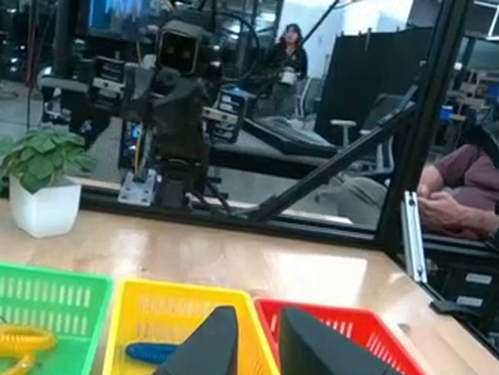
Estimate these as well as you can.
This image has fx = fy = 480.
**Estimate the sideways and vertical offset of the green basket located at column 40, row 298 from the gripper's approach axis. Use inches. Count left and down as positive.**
[6.0, 5.1]

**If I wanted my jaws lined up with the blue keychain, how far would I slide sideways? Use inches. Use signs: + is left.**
2.4

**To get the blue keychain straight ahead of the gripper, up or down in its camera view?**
down

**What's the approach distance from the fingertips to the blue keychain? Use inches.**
9.4

